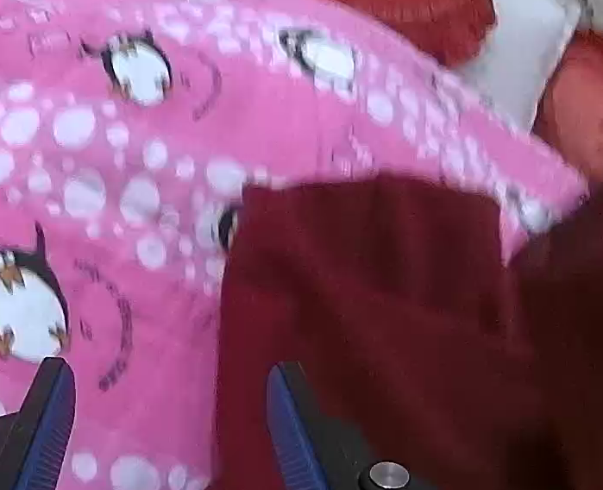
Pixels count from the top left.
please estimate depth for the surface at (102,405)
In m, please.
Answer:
It's 0.169m away.
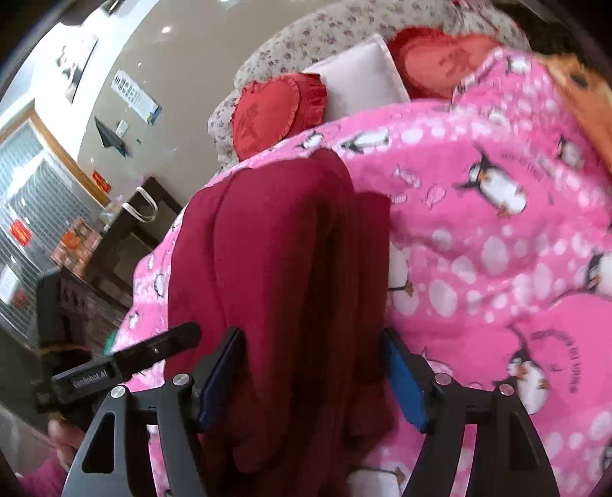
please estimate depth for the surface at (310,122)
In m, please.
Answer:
It's 0.503m away.
